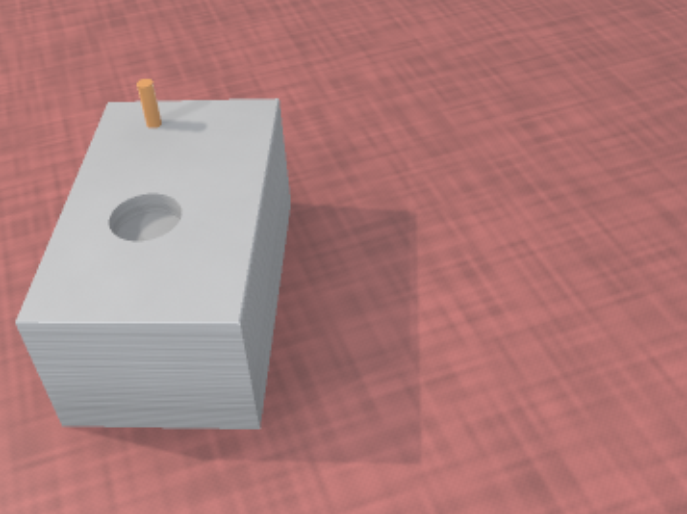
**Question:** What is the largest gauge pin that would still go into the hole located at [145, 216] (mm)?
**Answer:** 28

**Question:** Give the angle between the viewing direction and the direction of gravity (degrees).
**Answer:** 47

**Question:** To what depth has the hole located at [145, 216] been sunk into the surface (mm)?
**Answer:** 9

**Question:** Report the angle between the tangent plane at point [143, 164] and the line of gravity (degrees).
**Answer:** 90

